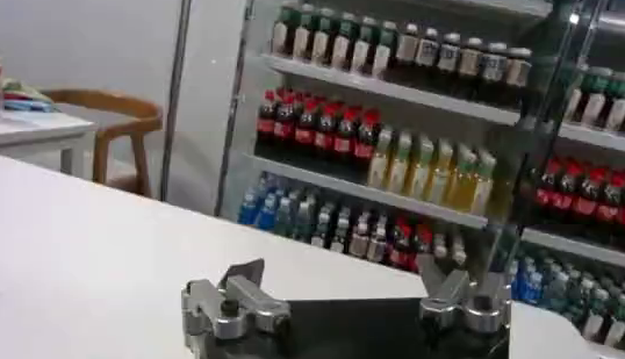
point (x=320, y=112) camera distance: 1395 millimetres.
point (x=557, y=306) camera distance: 1285 millimetres.
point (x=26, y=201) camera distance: 607 millimetres.
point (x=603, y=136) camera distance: 1163 millimetres.
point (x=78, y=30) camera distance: 2167 millimetres.
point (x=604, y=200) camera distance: 1207 millimetres.
